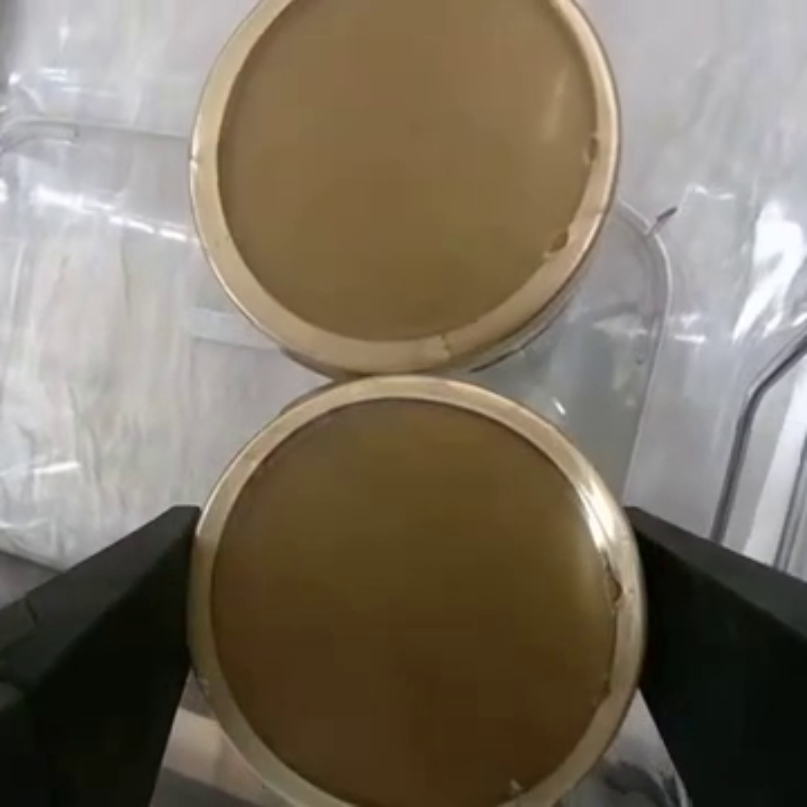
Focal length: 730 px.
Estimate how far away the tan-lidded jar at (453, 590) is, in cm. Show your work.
Actual size ≈ 5.5 cm
Edges: (189, 590), (642, 590)
Size in the image = 642 - 189 = 453 px
Distance from the camera = focal length × actual size / size in the image = 730 × 5.5 / 453 = 8.9 cm
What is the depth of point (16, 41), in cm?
24.4
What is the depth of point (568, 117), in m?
0.095
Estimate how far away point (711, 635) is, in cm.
8.0
